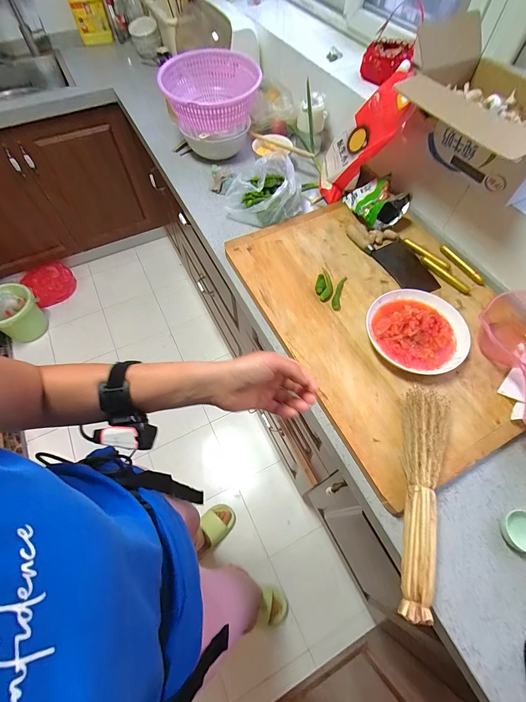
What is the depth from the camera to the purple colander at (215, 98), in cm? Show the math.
Edges: (157, 79), (262, 79)
Physical size across the line of sight ≈ 35.2 cm
Apparent size = 262 − 157 = 105 px
Focal length ≈ 310 px
Distance = focal length × physical size / apparent size = 310 × 35.2 / 105 = 103.9 cm
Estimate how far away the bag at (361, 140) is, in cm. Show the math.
Edges: (414, 71), (319, 180)
Physical size across the line of sight ≈ 40.4 cm
Apparent size = √((414 − 319)² + (180 − 71)²) = 145 px
Distance = focal length × physical size / apparent size = 310 × 40.4 / 145 = 86.4 cm
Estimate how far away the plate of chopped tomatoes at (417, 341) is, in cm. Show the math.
Edges: (367, 332), (470, 332)
Physical size across the line of sight ≈ 22.1 cm
Apparent size = 470 − 367 = 103 px
Distance = focal length × physical size / apparent size = 310 × 22.1 / 103 = 66.5 cm
